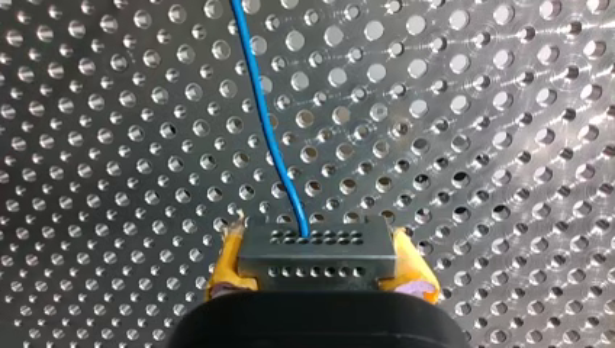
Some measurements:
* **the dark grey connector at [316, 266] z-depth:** 11.1 cm
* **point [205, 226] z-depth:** 26.9 cm
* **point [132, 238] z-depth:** 28.0 cm
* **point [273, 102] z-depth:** 23.6 cm
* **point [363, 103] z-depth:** 22.9 cm
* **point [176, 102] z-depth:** 24.5 cm
